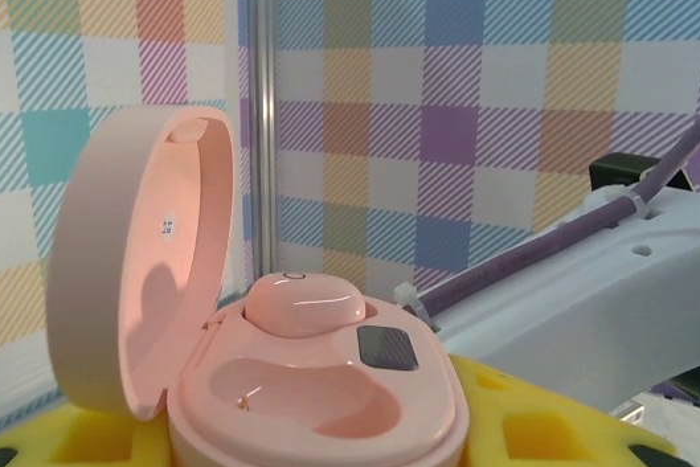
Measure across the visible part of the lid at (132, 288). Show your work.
Real span ≈ 3.8 cm
Edge pixels: (112, 411), (164, 106)
Span in the image = √((164 − 112)² + (411 − 106)²) = 309 px
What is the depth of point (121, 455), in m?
0.067
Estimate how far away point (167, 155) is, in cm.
8.3
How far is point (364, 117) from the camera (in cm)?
86.5
